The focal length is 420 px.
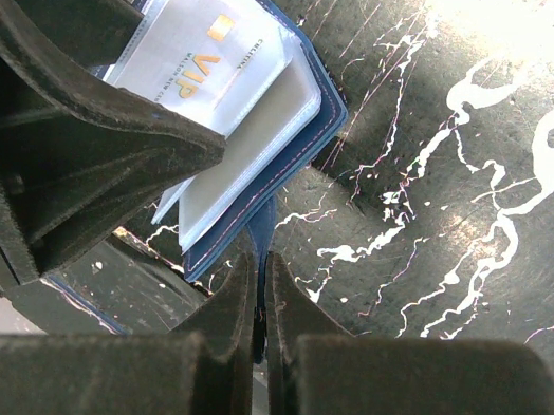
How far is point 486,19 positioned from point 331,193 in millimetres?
105

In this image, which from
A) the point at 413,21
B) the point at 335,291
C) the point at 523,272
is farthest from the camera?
the point at 335,291

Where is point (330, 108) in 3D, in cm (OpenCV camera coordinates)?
(1.9, -3.5, 14.6)

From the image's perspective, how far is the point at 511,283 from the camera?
0.689ft

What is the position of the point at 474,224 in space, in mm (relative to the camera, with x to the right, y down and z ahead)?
(97, 8, 206)

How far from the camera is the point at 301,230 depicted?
23.6 cm

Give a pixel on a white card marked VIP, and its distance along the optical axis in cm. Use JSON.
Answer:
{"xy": [205, 61], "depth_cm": 19.3}

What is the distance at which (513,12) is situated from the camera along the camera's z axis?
0.173m

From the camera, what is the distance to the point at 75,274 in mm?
308

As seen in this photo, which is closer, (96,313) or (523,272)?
(523,272)

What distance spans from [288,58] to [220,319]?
0.118 metres

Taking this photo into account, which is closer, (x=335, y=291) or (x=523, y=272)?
(x=523, y=272)

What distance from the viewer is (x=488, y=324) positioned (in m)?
0.221

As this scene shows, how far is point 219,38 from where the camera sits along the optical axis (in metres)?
0.191

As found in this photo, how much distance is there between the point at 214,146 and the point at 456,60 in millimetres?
117

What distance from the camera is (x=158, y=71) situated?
18.9cm

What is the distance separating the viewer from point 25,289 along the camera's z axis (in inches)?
12.86
